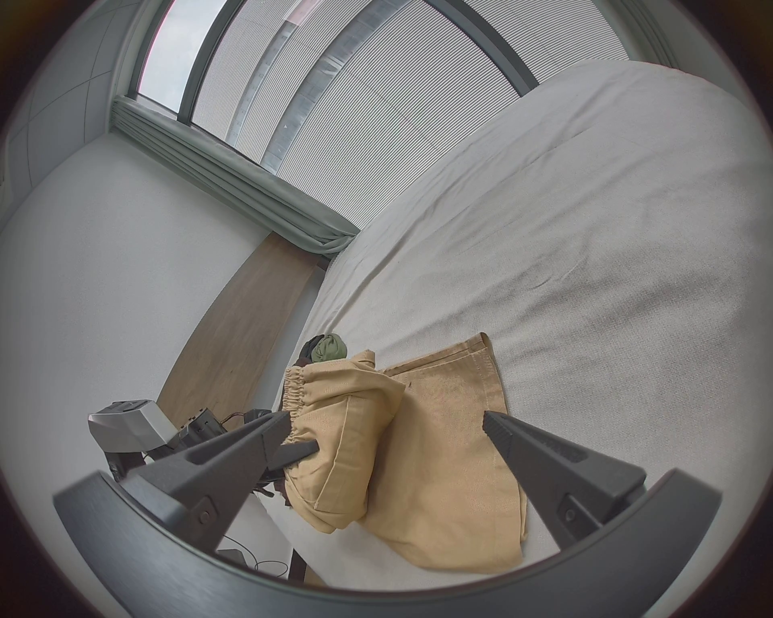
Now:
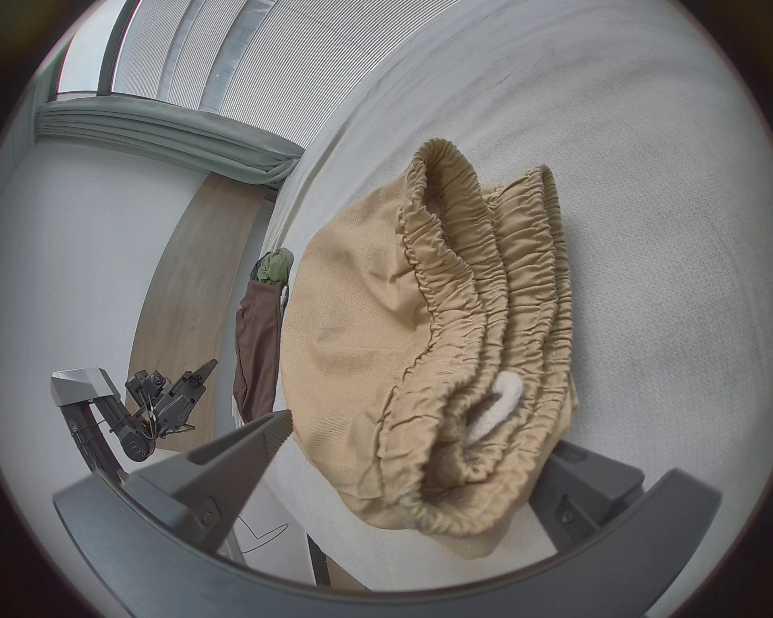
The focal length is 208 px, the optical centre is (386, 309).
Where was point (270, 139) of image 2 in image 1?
[330, 215]
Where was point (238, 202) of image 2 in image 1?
[293, 265]
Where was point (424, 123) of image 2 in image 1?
[475, 298]
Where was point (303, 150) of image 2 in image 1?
[358, 231]
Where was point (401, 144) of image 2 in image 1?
[456, 309]
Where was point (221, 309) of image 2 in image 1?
[261, 361]
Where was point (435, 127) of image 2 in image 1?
[483, 309]
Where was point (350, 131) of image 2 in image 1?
[409, 250]
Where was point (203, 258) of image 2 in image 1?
[253, 310]
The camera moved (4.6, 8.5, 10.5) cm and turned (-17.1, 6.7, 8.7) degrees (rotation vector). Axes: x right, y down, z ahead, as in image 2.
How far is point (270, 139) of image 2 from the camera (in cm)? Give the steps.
Match in image 1: (330, 215)
Lens distortion: too large to triangulate
Depth by eye ~ 87.3 cm
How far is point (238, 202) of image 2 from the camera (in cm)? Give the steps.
Match in image 1: (293, 265)
Lens distortion: too large to triangulate
Depth by eye ~ 96.9 cm
